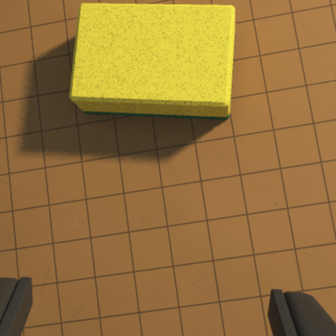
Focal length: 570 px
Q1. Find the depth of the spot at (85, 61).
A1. 324 millimetres

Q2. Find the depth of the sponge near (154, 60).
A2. 319 millimetres

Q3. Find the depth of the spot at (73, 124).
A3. 353 millimetres

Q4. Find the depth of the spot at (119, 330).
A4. 329 millimetres

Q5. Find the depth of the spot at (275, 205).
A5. 330 millimetres

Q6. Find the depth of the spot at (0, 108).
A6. 361 millimetres

